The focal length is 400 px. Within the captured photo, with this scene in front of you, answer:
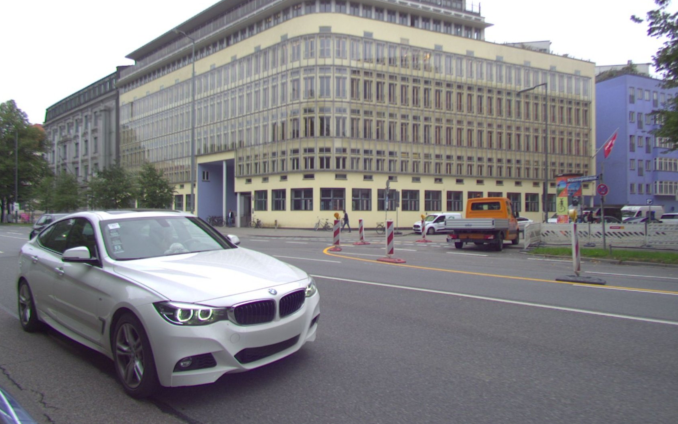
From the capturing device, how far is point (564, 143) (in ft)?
148

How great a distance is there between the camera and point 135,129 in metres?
54.7

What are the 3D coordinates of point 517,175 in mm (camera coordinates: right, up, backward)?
(18635, 3687, -42537)

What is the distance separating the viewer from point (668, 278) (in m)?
9.50

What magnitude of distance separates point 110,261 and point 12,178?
73.5 metres

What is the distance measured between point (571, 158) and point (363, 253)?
39224 millimetres

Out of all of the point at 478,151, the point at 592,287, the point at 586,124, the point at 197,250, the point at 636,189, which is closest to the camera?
the point at 197,250

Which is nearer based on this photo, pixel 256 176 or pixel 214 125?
pixel 256 176

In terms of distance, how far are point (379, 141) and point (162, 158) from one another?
96.3 feet

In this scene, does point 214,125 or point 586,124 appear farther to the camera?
point 586,124

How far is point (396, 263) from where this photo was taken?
12.1 metres

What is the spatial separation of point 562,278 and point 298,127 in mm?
28224

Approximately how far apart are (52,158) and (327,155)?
2788 inches

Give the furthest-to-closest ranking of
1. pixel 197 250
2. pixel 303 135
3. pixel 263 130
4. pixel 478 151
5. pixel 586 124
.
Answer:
pixel 586 124 → pixel 478 151 → pixel 263 130 → pixel 303 135 → pixel 197 250

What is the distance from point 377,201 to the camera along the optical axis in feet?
118

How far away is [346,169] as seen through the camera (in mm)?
34855

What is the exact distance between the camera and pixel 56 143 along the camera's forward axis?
247 ft

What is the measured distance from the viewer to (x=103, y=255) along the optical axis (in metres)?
5.45

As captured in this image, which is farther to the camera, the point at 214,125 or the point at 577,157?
the point at 577,157

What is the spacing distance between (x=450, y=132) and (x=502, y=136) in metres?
6.68

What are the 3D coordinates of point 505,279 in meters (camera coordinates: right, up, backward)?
(3.68, -1.46, -9.09)

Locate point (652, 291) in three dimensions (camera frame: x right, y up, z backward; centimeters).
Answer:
(581, -142, -769)

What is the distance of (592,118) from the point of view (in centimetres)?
4685
